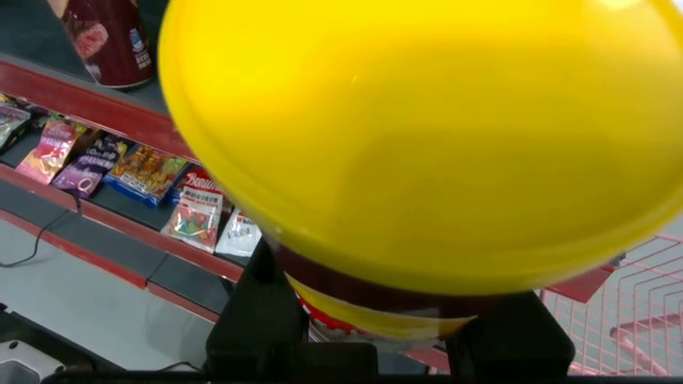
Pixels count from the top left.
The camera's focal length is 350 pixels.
Of point (116,27) and point (81,258), the one nearer the lens is point (116,27).
The Euclidean distance from point (120,194) to point (94,184) measures 3 in.
Point (108,239) appears at a camera distance of 47 in.
Of point (195,356) and point (94,184), the one sitting further away is point (195,356).
In this image, the depth of point (159,336) is roughly 45 in.
